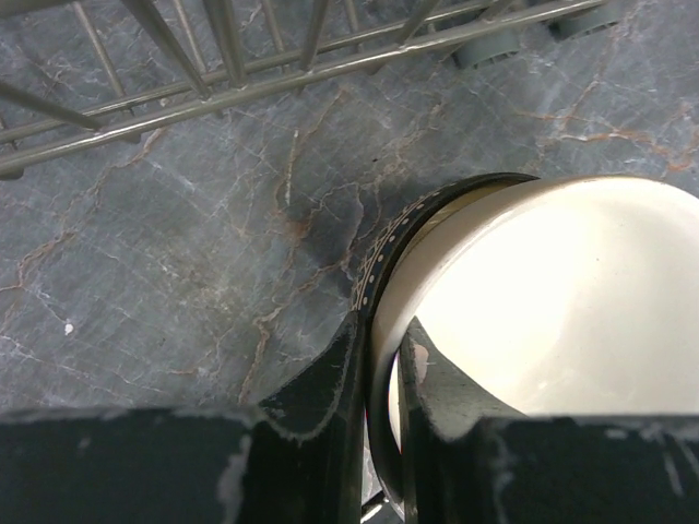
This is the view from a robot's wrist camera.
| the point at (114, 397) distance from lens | 22.1 centimeters |
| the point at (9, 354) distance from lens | 21.2 centimeters |
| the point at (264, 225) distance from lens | 21.8 centimeters |
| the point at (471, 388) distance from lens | 8.5 centimeters |
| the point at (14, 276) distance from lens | 20.8 centimeters |
